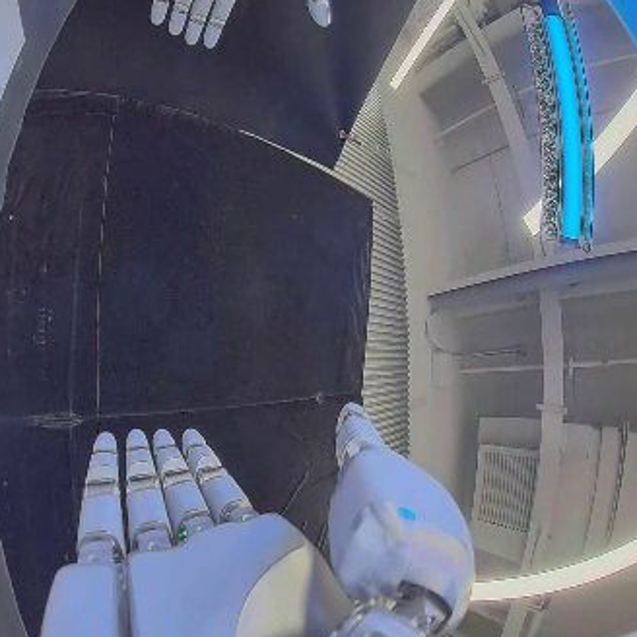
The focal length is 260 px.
Q: Of the spot at (201, 187) and the spot at (133, 354), which has the smaller depth?
A: Comparing the spot at (201, 187) with the spot at (133, 354), the nearer to the camera is the spot at (133, 354).
Q: What's the distance to the spot at (286, 272) from the camera position?
A: Judging by eye, the spot at (286, 272) is 93 cm from the camera.
Q: How much larger is the depth of the spot at (474, 441) than that of the spot at (210, 278)?
A: Relative to the camera, the spot at (474, 441) is deeper than the spot at (210, 278) by 112 cm.
Q: Measured from the camera, is the spot at (82, 443) farther than the spot at (249, 280)? Return a boolean.
A: false
Q: What's the spatial distance between the spot at (249, 280) and the spot at (210, 278)?
A: Measured point to point, the spot at (249, 280) and the spot at (210, 278) are 13 cm apart.
Q: What's the straight distance from the spot at (82, 443) over to the spot at (133, 354)?
A: The 3D distance between the spot at (82, 443) and the spot at (133, 354) comes to 26 cm.
